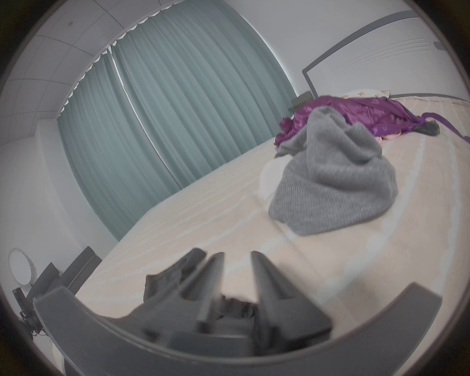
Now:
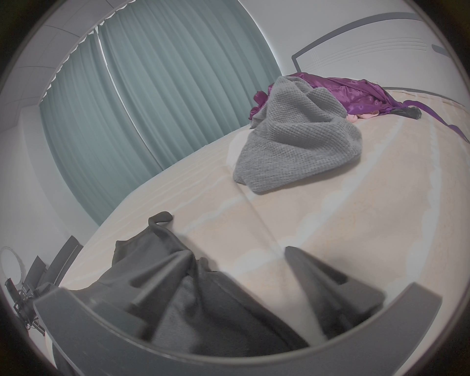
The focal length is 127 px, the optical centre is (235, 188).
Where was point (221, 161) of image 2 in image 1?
[248, 188]
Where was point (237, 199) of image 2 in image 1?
[279, 242]
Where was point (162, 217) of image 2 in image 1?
[196, 254]
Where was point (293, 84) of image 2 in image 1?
[330, 120]
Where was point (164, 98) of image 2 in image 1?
[181, 117]
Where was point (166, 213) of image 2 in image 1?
[199, 250]
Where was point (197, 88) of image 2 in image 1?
[212, 106]
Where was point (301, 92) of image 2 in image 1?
[340, 130]
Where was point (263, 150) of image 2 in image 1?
[304, 191]
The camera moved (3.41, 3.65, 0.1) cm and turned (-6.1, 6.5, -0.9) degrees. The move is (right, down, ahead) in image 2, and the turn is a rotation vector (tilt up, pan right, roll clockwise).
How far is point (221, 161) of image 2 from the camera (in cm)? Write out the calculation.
Same point in image 1: (248, 188)
Lens distortion: small
With the camera's turn undone = (248, 188) rotated by (6.1, -6.5, 0.9) degrees = (234, 175)
Parallax in y = 175 − 161 = 14 px
Pixels from centre = 175 − 188 = -13 px
Depth = (focal length × move down − pixels from centre × move ahead) ÷ parallax = (127 × 3.65 − (-13) × 0.1) ÷ 14 = (463.55 − (-1.3)) ÷ 14 = 464.85 ÷ 14 = 33.2 cm
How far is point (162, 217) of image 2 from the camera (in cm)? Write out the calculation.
Same point in image 1: (196, 254)
Lens distortion: too large to triangulate
Depth by eye ≈ 18.9 cm
